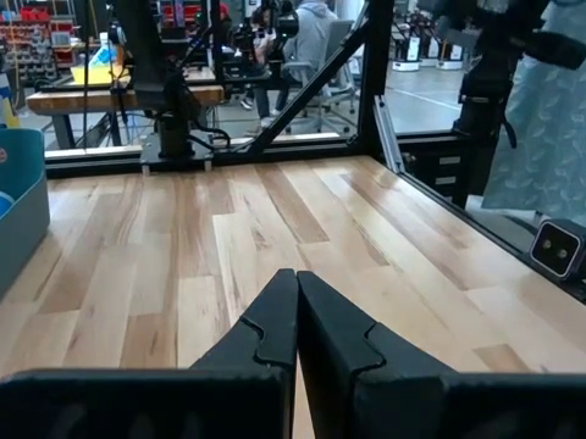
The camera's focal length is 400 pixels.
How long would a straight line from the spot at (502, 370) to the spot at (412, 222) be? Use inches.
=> ~9.5 in
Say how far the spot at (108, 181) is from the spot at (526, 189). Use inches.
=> ~94.1 in
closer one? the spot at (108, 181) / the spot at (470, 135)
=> the spot at (108, 181)
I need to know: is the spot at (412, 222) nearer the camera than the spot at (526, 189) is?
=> yes
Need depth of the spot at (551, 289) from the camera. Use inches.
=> ~15.2 in
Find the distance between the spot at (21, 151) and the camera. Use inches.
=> ~18.5 in
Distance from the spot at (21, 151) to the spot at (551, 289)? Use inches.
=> ~23.9 in
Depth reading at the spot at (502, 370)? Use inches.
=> ~11.7 in
